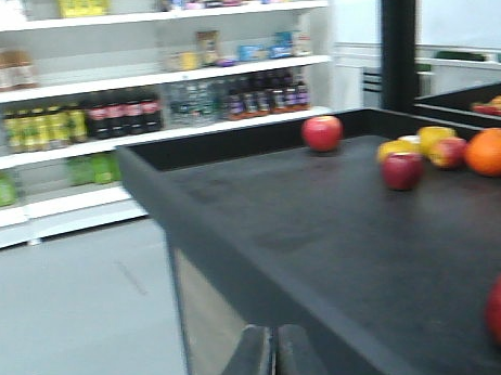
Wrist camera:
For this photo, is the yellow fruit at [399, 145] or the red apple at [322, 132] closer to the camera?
the yellow fruit
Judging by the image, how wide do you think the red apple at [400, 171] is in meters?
0.080 m
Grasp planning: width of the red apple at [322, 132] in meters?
0.100 m
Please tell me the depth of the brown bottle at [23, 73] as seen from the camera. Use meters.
2.631 m
